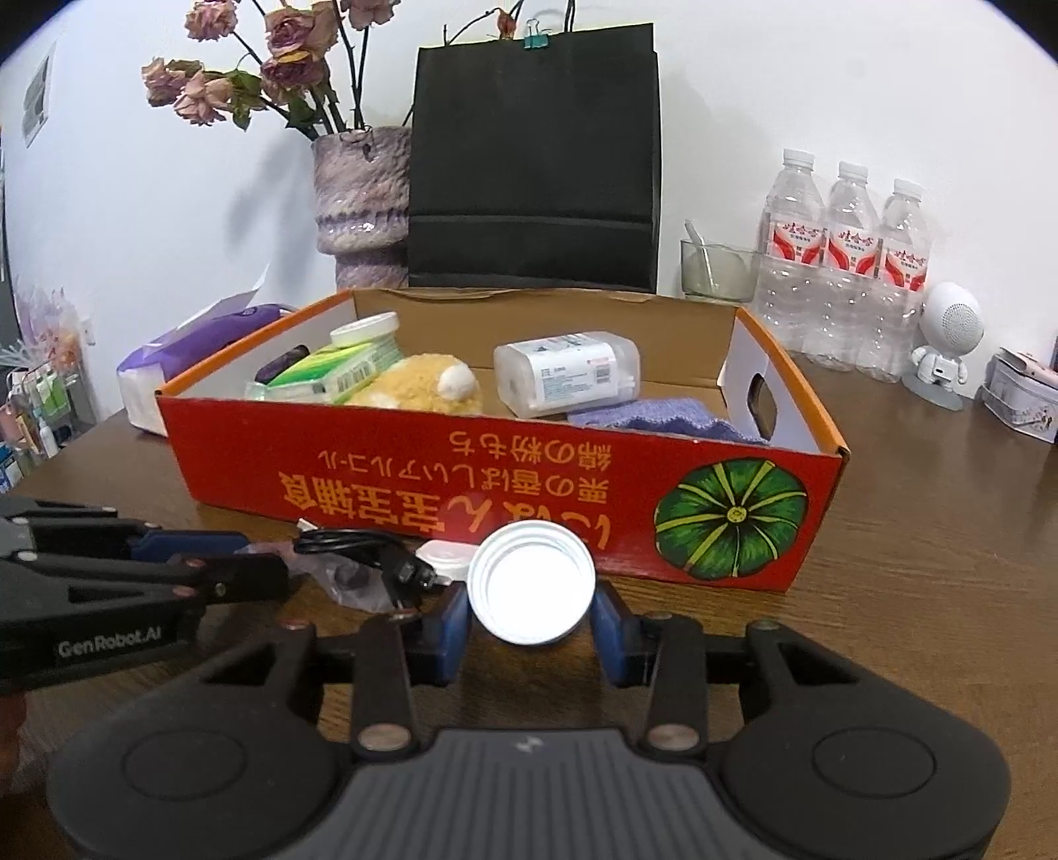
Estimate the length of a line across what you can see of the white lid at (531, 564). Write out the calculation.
Real size ≈ 3.7 cm
Endpoints: (531, 520), (531, 645)
Size in the image = 645 - 520 = 125 px
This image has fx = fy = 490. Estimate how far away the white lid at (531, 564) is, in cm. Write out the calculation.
Depth = focal length × real size / size in the image = 490 × 3.7 / 125 = 14.5 cm
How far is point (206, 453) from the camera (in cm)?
21.6
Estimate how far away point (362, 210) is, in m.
0.459
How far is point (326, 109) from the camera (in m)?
0.398
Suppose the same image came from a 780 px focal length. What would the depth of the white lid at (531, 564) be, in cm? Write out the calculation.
Depth = focal length × real size / size in the image = 780 × 3.7 / 125 = 23.1 cm
